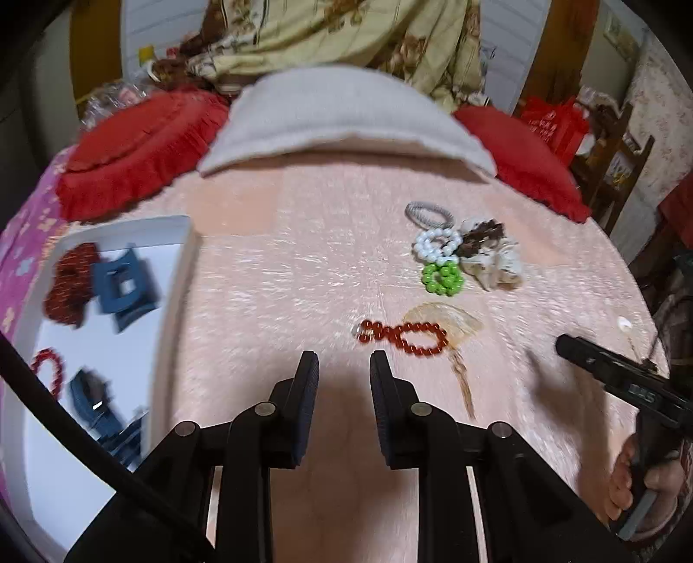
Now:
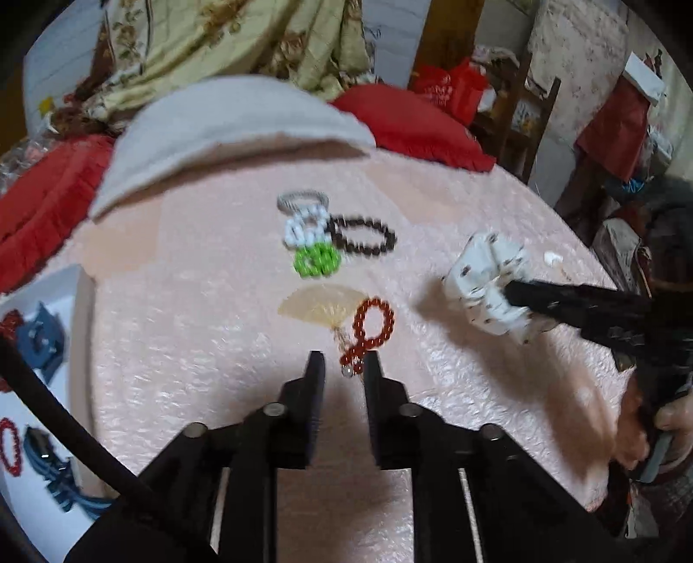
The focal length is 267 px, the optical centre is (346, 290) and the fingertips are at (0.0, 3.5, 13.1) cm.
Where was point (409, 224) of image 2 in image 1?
[519, 263]
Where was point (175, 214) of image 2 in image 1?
[297, 192]
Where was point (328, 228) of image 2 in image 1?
[456, 251]
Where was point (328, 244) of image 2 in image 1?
[455, 266]
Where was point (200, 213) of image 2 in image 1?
[326, 198]
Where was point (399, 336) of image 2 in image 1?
[501, 369]
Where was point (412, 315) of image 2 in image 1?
[516, 352]
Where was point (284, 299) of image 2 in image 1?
[409, 309]
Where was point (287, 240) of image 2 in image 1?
[419, 252]
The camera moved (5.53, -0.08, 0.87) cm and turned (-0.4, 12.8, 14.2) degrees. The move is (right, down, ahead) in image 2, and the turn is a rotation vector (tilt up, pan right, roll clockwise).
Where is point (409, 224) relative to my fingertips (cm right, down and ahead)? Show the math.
Match in image 1: (519, 263)
Lens distortion: too large to triangulate
Depth by eye ≈ 30.6 cm
Right of the camera ≈ 7.4 cm
Down from the camera ≈ -7.8 cm
From the fingertips = (right, down, depth) − fingertips = (7.4, -7.8, 30.6) − (0.0, 3.5, 13.1) = (7.4, -11.3, 17.5) cm
Between the fingers? no
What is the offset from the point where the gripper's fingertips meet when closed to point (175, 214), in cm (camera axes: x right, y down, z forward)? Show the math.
Match in image 1: (297, 192)
Lens distortion: too large to triangulate
Depth by eye ≈ 25.2 cm
Right of the camera ≈ -19.8 cm
Down from the camera ≈ -8.8 cm
From the fingertips = (right, down, depth) − fingertips = (-19.8, -8.8, 25.2) − (0.0, 3.5, 13.1) = (-19.8, -12.3, 12.1) cm
Between the fingers? no
